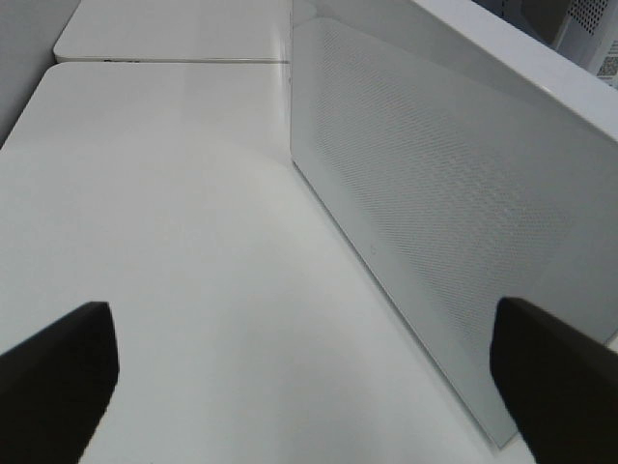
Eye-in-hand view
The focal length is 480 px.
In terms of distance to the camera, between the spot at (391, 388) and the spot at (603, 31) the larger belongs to the spot at (603, 31).
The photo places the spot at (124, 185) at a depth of 50.0 centimeters.
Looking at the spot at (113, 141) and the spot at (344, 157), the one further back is the spot at (113, 141).
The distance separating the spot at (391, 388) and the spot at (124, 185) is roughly 33.3 centimeters.
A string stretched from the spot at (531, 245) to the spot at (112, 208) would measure 38.9 centimeters.
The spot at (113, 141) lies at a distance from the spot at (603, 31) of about 51.6 centimeters.
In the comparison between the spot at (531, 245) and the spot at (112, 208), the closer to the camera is the spot at (531, 245).
